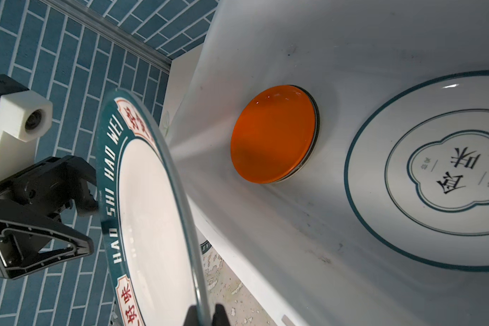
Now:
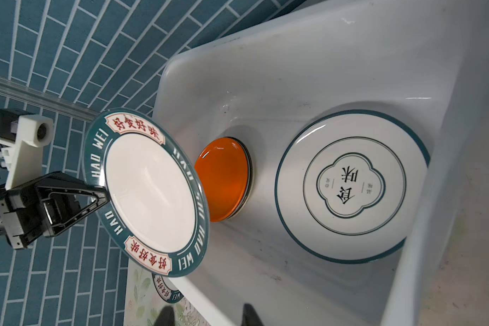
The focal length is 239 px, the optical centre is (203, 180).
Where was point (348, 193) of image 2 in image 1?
[456, 181]
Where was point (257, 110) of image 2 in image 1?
[338, 57]
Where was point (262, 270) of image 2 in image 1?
[308, 247]
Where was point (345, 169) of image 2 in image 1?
[460, 150]
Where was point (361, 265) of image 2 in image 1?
[452, 271]
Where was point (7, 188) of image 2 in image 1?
moved
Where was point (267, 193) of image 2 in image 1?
[331, 162]
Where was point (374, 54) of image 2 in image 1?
out of view
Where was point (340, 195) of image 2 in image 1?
[442, 182]
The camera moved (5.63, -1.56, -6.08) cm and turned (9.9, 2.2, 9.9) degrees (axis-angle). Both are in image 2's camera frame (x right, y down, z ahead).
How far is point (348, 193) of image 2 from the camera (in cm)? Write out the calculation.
In image 1: (456, 181)
Lens distortion: small
Without the rotation = (456, 181) rotated by (-9.9, -2.2, -9.9) degrees = (437, 180)
Parallax in x = 437 - 348 = 89 px
Pixels from centre = 437 - 203 = 234 px
Depth = (focal length * move right - pixels from centre * move ahead) / parallax = (239 * 5.63 - 234 * (-6.08)) / 89 = (1345.57 - (-1422.72)) / 89 = 2768.29 / 89 = 31.1 cm
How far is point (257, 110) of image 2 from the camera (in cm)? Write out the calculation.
In image 1: (338, 57)
Lens distortion: small, but non-square pixels can throw off triangulation
Depth by eye ~ 44.7 cm
